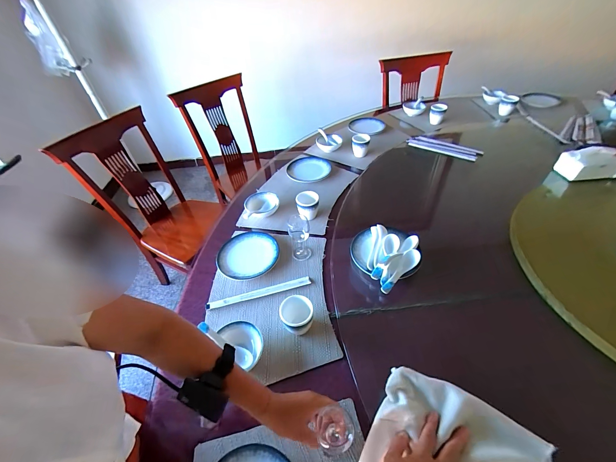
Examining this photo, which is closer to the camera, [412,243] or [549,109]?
[412,243]

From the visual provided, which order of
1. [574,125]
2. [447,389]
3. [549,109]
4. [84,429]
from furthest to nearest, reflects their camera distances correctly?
[549,109] > [574,125] > [447,389] > [84,429]

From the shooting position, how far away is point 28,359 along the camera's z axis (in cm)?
21.1

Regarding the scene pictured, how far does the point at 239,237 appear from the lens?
821 millimetres

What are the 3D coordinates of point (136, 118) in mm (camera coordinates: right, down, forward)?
(-847, -553, 1327)

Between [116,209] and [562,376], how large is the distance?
1.73m

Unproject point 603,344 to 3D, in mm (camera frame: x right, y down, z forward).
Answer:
(613, 236, 559)

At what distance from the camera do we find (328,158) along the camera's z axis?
1189 millimetres

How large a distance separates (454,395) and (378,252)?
336 mm

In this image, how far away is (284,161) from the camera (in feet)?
4.01

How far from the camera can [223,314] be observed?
0.67m

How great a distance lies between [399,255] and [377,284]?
93 millimetres

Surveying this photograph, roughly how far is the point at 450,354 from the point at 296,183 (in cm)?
75.4

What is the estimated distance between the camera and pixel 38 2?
149.9cm

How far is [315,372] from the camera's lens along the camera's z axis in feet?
1.86

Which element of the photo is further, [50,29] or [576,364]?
[50,29]

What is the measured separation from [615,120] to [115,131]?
2372 mm

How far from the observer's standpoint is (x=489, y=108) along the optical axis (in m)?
1.50

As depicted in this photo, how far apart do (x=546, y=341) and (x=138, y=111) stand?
1812 mm

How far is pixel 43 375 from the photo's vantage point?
21.8 centimetres

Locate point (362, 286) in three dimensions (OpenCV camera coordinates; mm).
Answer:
(146, 149, 724)

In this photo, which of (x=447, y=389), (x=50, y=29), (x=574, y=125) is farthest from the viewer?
(x=50, y=29)
